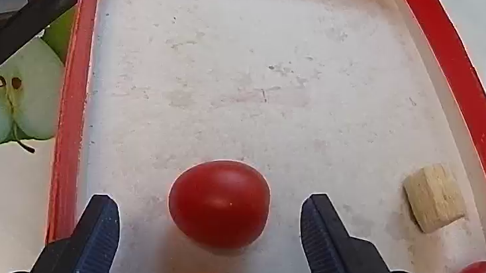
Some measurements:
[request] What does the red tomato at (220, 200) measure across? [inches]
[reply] Probably around 1.3 in.
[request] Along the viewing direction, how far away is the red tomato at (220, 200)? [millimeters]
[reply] Around 129 mm.
